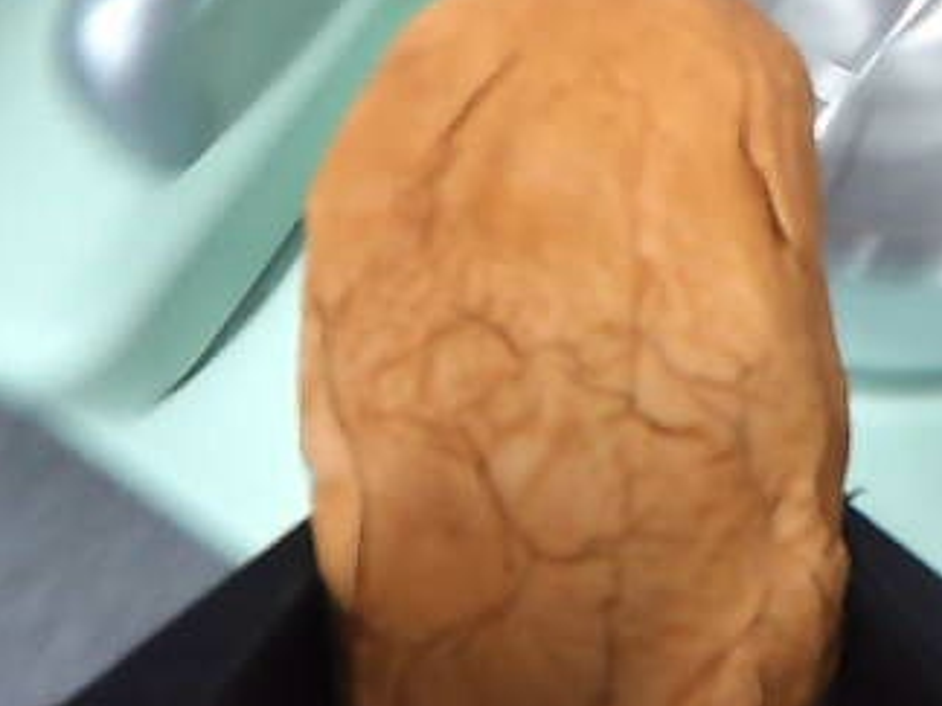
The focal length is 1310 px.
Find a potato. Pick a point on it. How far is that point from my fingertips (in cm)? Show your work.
Where the fingertips would meet: pixel (583, 551), depth: about 12.3 cm
Potato: pixel (580, 384), depth: about 10.4 cm
Forward = object depth - fingertip depth = 10.4 - 12.3 = -1.9 cm
Right of the fingertips: about 0.0 cm
Down from the fingertips: about -1.8 cm
Total distance = sqrt(forward^2 + right^2 + down^2) = sqrt((-1.9)^2 + 0.0^2 + (-1.8)^2) = 2.6 cm
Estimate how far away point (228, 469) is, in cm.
28.0
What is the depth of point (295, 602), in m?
0.10
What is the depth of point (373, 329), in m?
0.11
